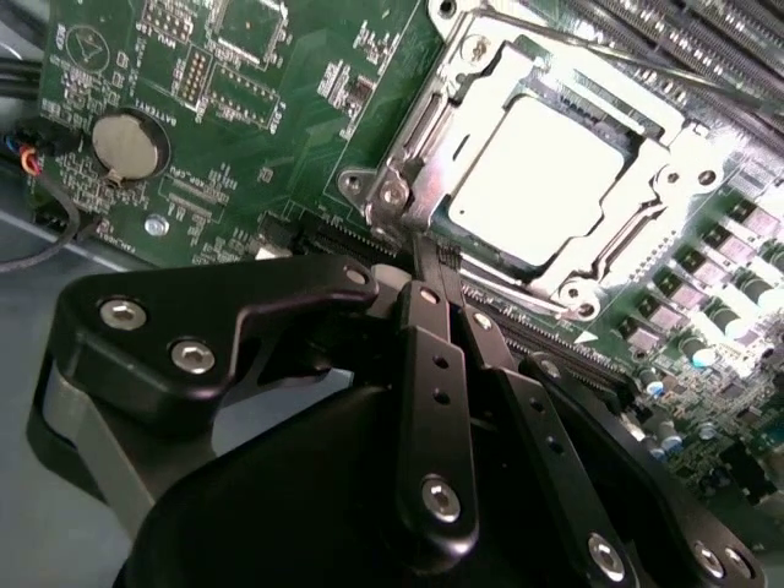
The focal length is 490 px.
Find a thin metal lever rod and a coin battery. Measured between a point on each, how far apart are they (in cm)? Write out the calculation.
Thin metal lever rod: pixel (588, 45), depth ≈ 13.0 cm
Coin battery: pixel (128, 146), depth ≈ 14.6 cm
Difference across the image ≈ 13.5 cm
Depth difference = 14.6 - 13.0 = 1.6 cm
Total distance = √(difference across the image² + depth difference²) = √(13.5² + 1.6²) = 13.6 cm
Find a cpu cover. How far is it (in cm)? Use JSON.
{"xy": [668, 167], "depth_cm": 14.1}
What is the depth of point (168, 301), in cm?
7.8
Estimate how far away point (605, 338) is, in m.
0.181
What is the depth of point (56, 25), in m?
0.136
